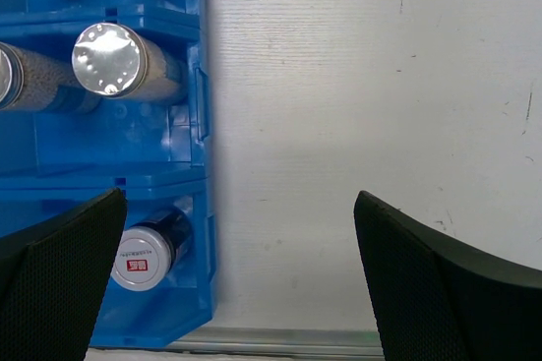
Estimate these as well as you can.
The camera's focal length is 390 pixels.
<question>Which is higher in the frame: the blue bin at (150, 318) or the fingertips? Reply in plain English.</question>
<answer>The fingertips are higher in the frame.</answer>
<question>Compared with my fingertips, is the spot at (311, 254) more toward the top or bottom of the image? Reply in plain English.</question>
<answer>The spot at (311, 254) is nearer the bottom of the image than the fingertips.</answer>
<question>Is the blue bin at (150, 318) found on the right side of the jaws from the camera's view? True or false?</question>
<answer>False</answer>
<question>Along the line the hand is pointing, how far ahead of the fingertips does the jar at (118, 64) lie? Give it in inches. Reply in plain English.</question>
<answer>The forward offset of the jar at (118, 64) from the gripper's fingertips along the tool axis is 6 in.</answer>
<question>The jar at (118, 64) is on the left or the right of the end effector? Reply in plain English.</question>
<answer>With the gripper as reference, the jar at (118, 64) sits to the left.</answer>
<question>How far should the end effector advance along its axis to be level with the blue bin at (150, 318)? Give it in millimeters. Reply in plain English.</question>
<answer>Along the tool axis, the blue bin at (150, 318) sits beyond the tool tip by 37 mm.</answer>
